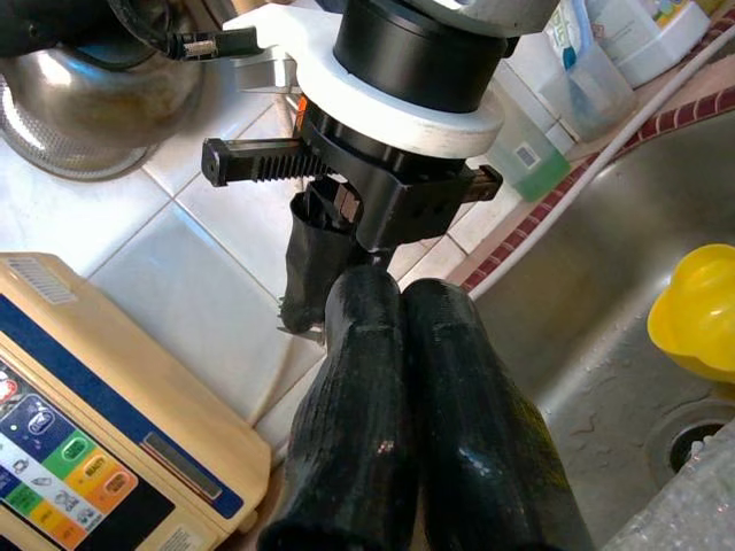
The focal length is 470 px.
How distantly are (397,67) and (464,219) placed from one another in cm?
43.4

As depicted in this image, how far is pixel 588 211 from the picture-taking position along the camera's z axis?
44.9 centimetres

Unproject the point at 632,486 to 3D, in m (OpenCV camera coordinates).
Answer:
(0.196, 0.161, 0.345)

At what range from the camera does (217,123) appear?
516mm

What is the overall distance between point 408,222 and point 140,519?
1.093 feet

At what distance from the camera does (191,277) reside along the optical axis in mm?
508

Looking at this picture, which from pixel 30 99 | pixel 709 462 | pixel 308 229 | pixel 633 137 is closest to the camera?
pixel 709 462

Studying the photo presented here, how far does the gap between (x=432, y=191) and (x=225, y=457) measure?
0.313 m

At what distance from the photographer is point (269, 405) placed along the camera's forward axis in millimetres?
510

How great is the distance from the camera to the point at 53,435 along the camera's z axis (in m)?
0.329

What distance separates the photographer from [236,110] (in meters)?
0.520

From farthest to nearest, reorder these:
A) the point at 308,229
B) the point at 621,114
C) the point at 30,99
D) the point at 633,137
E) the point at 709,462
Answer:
the point at 621,114 > the point at 633,137 > the point at 30,99 > the point at 308,229 > the point at 709,462

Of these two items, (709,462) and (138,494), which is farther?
(138,494)

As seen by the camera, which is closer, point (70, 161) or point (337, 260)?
point (337, 260)

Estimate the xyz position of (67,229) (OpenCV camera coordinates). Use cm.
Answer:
(-32.9, -4.8, 49.0)

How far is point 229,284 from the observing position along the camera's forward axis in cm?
51.3

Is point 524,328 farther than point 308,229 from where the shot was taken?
Yes

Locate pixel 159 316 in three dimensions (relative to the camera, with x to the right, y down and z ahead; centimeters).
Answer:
(-23.4, 4.7, 50.2)

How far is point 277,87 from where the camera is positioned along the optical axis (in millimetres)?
169

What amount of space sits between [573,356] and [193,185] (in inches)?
17.38

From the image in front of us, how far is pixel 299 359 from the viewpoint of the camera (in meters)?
0.518

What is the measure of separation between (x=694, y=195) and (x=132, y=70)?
1.672ft

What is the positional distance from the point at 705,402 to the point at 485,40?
359mm
